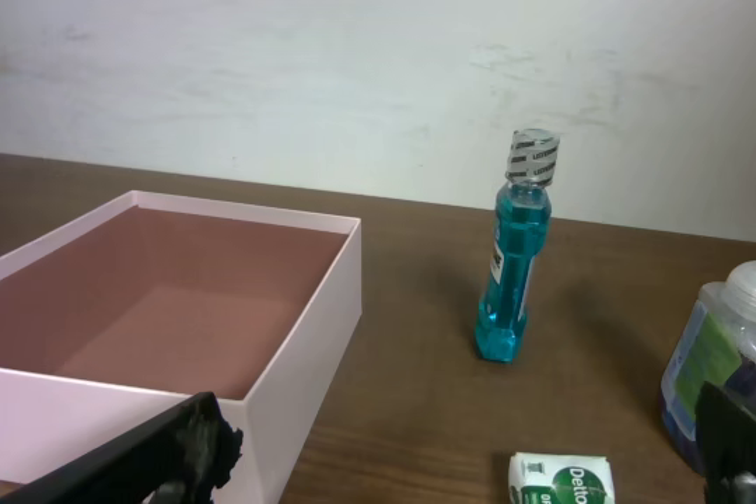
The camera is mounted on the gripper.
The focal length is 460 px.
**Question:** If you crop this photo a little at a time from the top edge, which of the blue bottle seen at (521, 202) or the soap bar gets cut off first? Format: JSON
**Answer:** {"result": "the blue bottle"}

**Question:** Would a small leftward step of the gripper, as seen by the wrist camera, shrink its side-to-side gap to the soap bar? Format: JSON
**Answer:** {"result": "no"}

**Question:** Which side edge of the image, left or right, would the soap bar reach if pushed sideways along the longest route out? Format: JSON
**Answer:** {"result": "left"}

